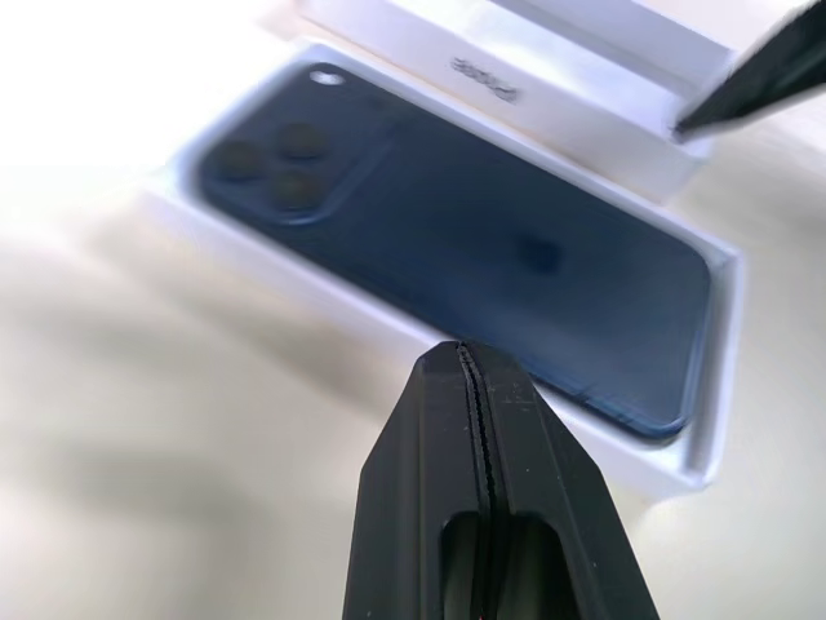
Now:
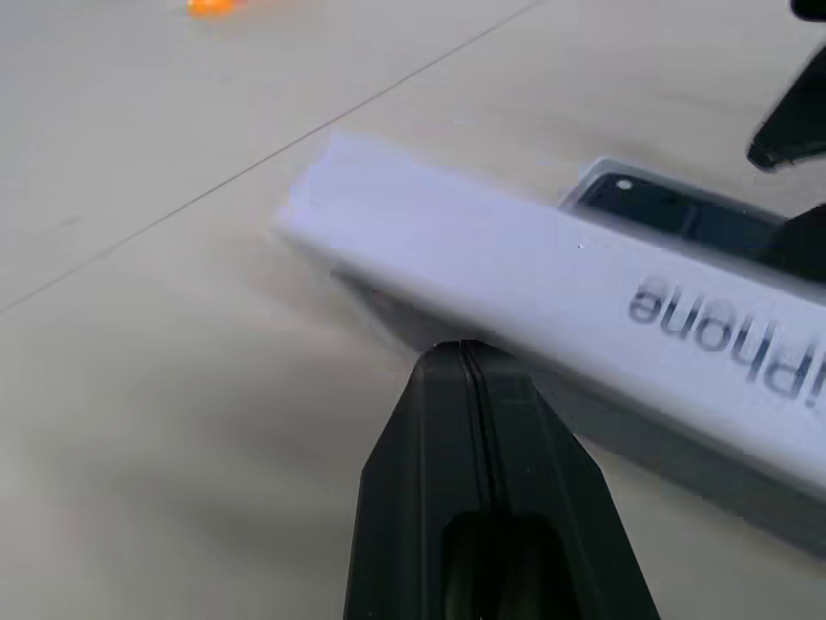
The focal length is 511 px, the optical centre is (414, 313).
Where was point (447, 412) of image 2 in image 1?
on the gripper
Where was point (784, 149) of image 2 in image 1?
moved
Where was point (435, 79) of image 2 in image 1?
out of view
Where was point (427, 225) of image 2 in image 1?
out of view
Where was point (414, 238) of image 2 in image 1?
out of view
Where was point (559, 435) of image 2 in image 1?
on the gripper
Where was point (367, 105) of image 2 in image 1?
out of view
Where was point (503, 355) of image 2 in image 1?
on the gripper
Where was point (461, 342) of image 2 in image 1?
on the gripper
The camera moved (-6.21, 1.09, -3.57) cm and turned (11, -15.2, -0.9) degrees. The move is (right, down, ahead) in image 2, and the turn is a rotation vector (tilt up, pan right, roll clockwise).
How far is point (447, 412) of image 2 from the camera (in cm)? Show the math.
Match in image 1: it moves with the camera, so can't triangulate
Estimated depth ~ 6.7 cm
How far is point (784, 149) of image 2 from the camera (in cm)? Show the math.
Match in image 1: it moved, so can't triangulate
Estimated depth ~ 13.7 cm
